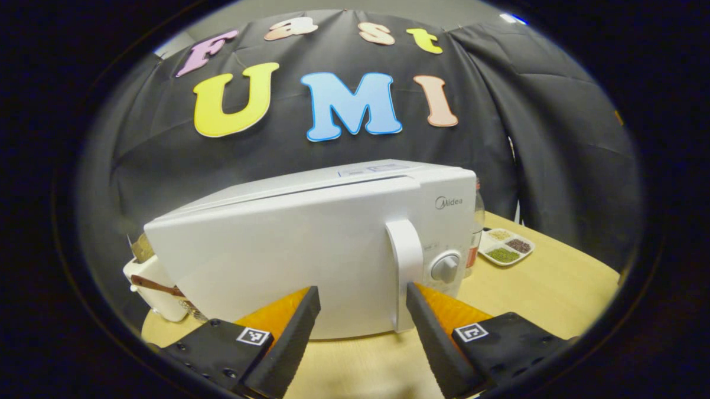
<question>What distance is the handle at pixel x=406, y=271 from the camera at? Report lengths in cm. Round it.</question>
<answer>roughly 14 cm</answer>
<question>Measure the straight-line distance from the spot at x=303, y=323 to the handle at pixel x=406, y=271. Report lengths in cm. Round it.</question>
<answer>roughly 9 cm</answer>
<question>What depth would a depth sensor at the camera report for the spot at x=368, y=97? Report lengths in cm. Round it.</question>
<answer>roughly 61 cm</answer>
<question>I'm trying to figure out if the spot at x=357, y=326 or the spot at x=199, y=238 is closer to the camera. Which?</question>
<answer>the spot at x=199, y=238</answer>
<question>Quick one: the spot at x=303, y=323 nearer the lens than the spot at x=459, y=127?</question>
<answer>yes</answer>
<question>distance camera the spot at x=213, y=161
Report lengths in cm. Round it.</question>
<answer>roughly 49 cm</answer>
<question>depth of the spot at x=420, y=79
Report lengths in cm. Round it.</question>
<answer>roughly 65 cm</answer>
